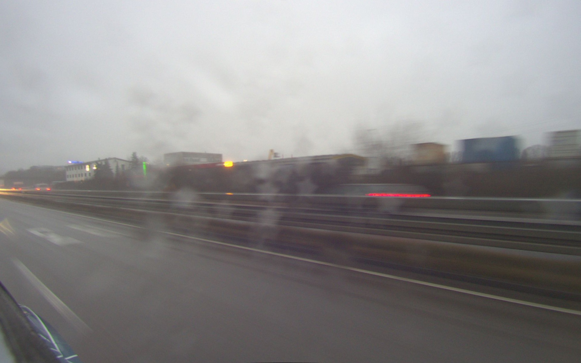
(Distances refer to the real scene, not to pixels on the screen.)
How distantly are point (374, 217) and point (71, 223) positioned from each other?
11795 mm

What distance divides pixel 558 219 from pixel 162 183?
142 feet

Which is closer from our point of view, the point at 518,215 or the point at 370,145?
the point at 518,215

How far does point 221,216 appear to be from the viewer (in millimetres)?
8957

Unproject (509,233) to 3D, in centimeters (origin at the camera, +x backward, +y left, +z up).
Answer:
(-447, -331, -77)

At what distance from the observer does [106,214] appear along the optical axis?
578 inches

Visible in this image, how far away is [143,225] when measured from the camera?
11348mm

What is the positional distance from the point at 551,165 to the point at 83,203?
27.0 metres

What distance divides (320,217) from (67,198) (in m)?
20.0

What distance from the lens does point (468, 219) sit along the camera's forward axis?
544 centimetres

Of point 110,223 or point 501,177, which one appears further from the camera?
point 501,177

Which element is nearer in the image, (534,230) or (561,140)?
(534,230)

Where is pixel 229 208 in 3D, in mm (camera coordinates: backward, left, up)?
(-8810, 1661, -797)

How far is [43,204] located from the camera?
24.9 meters

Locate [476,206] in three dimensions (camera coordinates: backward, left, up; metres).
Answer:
(-4.90, -3.09, -0.42)

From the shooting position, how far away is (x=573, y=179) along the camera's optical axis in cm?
1490

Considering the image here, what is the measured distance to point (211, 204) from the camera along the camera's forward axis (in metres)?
10.7

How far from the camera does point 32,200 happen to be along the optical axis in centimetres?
3045

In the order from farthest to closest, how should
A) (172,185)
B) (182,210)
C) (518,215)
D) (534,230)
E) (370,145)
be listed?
(172,185), (370,145), (182,210), (518,215), (534,230)

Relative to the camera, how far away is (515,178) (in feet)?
53.5

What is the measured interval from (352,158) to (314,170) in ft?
10.6

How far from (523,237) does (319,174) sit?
20.6 metres

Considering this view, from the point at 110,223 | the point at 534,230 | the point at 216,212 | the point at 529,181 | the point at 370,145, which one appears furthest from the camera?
the point at 370,145
